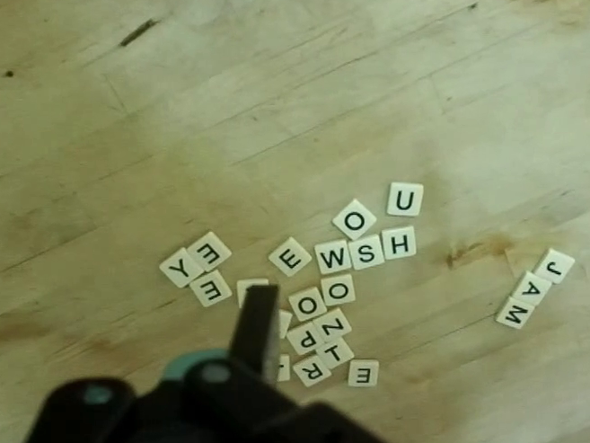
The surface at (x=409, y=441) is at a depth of 44.5cm.
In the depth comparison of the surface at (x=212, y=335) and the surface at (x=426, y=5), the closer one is the surface at (x=426, y=5).
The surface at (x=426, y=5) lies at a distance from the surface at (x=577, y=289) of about 19.8cm.
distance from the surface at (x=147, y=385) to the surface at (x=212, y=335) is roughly 5.5cm
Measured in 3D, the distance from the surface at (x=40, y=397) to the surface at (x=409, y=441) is 24.2cm.
